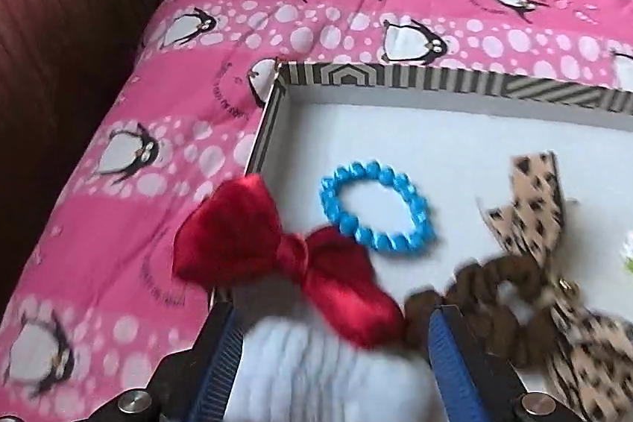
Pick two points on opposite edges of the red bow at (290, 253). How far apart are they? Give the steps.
True size ≈ 9.2 cm
Endpoints: (189, 216), (377, 286)
Size in the image = √((377 − 189)² + (286 − 216)²) = 201 px
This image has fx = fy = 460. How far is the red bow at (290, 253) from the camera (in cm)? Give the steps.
Depth = focal length × true size / size in the image = 460 × 9.2 / 201 = 21.1 cm
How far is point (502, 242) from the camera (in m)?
0.24
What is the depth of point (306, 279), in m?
0.20
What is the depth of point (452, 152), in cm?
27.9
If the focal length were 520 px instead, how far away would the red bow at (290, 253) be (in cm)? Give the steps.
Depth = focal length × true size / size in the image = 520 × 9.2 / 201 = 23.8 cm
